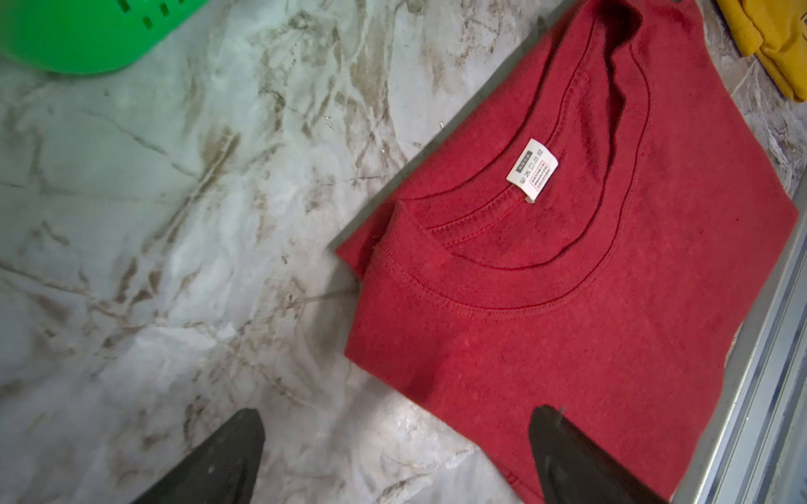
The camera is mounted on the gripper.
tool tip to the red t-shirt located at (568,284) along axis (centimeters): 6.8
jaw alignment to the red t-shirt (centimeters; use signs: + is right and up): (+9.1, +0.8)
